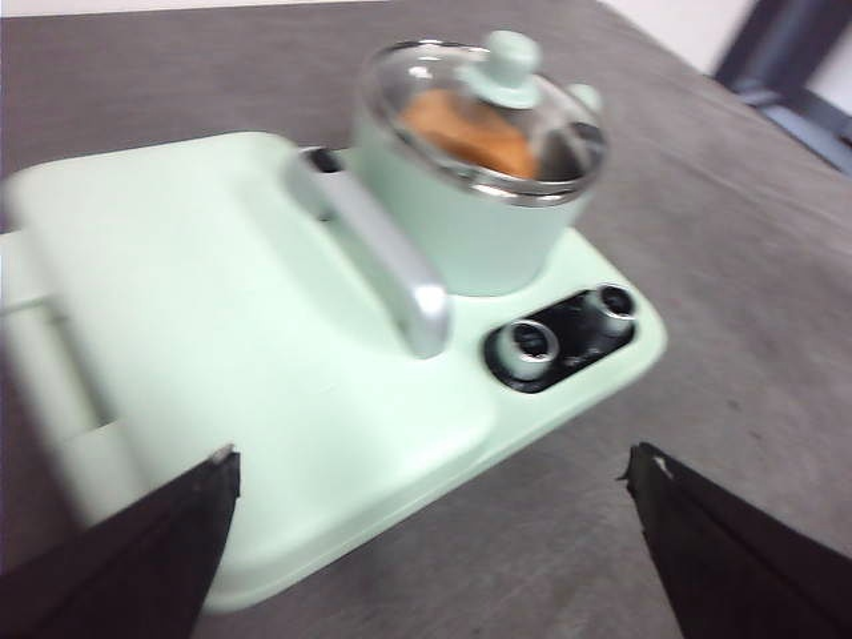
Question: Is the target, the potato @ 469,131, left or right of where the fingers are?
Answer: right

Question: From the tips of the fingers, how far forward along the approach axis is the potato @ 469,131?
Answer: 293 mm

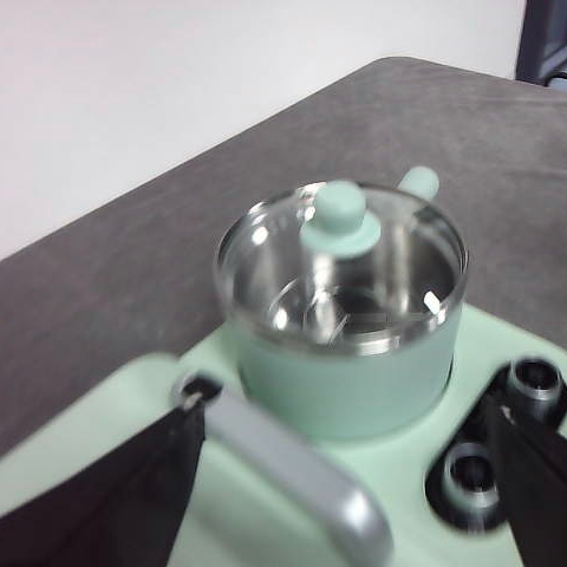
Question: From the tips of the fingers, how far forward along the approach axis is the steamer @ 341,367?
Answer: 150 mm

